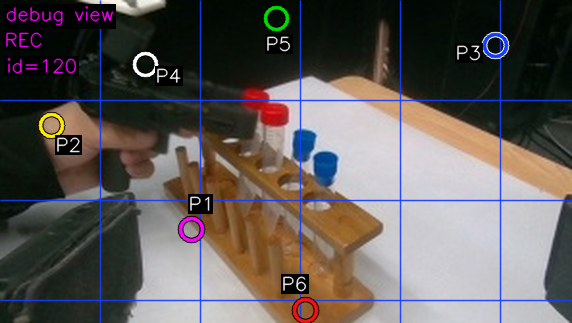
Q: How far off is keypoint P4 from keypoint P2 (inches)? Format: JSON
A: {"answer_in": 3.5}
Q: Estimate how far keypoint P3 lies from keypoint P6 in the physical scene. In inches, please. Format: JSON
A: {"answer_in": 55.1}
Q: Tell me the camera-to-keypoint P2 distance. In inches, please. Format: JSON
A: {"answer_in": 13.2}
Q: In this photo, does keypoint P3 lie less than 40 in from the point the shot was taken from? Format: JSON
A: {"answer": false}
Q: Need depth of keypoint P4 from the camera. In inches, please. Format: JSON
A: {"answer_in": 13.5}
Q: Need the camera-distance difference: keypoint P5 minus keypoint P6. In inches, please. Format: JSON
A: {"answer_in": 44.2}
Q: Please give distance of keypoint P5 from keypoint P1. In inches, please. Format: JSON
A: {"answer_in": 45.5}
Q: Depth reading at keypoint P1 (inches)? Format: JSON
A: {"answer_in": 15.7}
